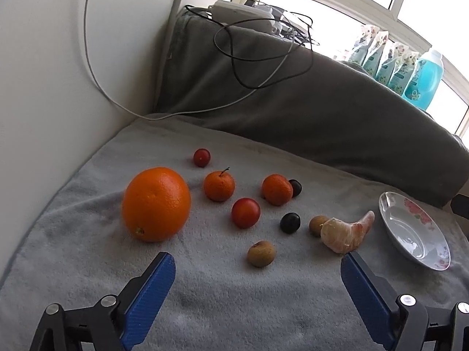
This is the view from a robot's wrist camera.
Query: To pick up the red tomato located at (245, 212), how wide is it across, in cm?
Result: 3.3 cm
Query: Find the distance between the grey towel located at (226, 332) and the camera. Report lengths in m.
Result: 0.149 m
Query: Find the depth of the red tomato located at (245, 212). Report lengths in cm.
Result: 23.8 cm
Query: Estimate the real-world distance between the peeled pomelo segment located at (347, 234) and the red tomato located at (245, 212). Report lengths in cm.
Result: 12.1 cm
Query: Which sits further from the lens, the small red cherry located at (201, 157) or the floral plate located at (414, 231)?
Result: the floral plate
